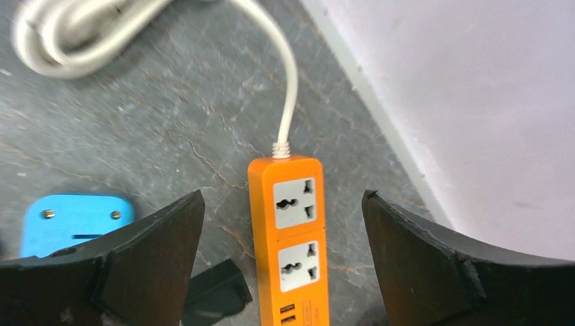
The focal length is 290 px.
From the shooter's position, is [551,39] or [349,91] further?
[349,91]

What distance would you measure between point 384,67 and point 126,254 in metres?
0.280

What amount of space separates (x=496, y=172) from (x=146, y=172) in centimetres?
30.8

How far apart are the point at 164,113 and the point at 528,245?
38.0 centimetres

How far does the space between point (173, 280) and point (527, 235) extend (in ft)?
1.142

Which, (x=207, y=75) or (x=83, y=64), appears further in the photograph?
(x=207, y=75)

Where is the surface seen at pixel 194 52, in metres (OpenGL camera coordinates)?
(-0.071, 0.086, -0.225)

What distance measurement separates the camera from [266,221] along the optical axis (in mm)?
206

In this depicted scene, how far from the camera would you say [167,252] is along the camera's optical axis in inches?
4.07

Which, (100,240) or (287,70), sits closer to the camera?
(100,240)

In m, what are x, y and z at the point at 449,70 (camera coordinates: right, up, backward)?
(0.136, 0.078, -0.243)

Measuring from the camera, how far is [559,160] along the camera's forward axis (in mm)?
227

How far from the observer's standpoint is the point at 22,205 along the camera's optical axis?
0.182 metres

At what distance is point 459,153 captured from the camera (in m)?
0.292

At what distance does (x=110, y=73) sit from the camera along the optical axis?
0.202 meters

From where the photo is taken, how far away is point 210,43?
23.0 cm

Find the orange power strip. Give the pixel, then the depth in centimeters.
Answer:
[288, 272], 21.7 centimeters

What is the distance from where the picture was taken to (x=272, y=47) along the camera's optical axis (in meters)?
0.253
